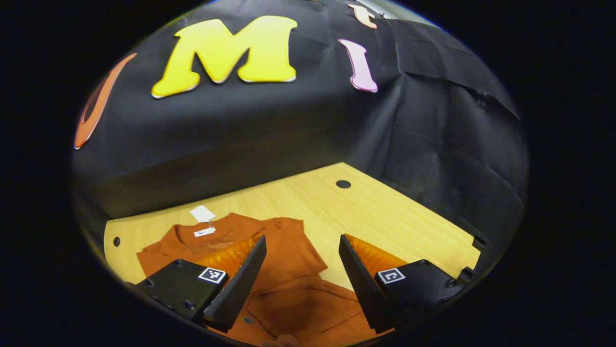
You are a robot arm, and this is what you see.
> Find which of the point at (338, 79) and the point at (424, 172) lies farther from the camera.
point at (424, 172)
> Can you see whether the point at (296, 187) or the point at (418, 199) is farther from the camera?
point at (418, 199)
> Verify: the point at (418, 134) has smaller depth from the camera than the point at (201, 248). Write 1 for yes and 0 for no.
0
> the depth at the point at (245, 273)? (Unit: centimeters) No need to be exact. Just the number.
8
